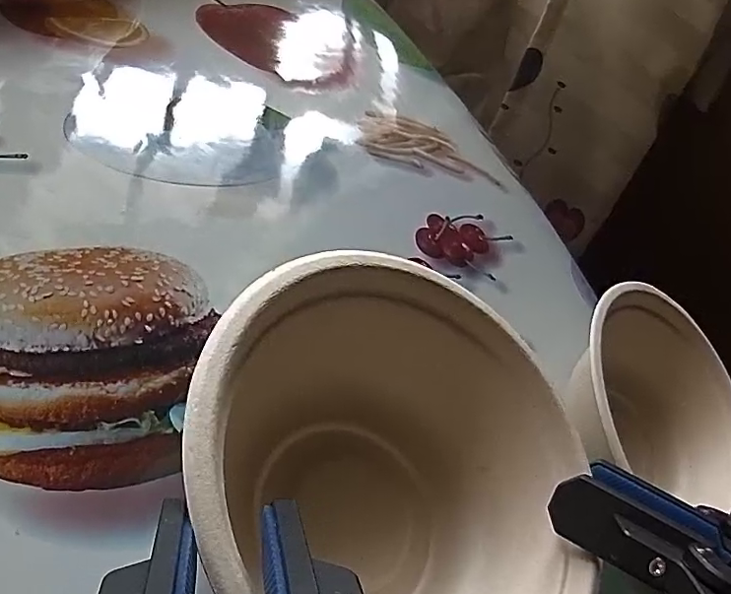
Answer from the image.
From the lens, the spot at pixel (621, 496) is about 15.7 centimetres away.
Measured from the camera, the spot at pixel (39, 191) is 19.1 centimetres away.
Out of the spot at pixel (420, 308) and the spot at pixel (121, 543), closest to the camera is the spot at pixel (121, 543).
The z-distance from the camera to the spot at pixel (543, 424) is 18.3 centimetres.
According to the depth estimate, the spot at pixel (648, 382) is 29.2 centimetres from the camera.
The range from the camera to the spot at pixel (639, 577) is 14.2 centimetres.
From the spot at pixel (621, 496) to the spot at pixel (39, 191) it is 21.4 centimetres.
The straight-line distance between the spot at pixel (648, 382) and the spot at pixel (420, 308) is 17.8 centimetres.
